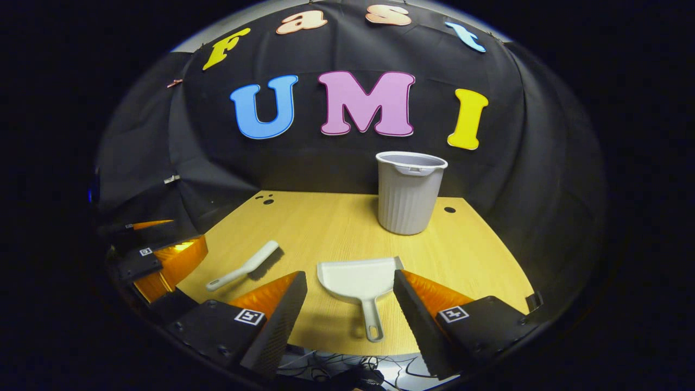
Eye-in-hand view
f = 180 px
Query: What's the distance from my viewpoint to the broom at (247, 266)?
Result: 14 inches
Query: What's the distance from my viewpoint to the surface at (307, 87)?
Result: 21 inches
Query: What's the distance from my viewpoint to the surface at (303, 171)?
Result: 30 inches
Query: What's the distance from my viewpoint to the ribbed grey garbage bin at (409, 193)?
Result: 18 inches
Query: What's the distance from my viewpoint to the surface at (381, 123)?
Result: 24 inches
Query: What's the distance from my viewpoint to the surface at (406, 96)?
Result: 20 inches
